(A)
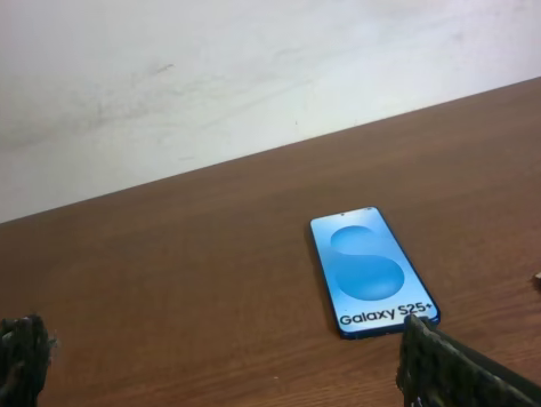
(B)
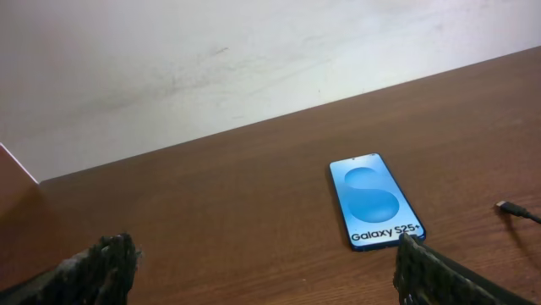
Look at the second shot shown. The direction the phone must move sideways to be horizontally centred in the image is left.
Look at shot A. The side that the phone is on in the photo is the right.
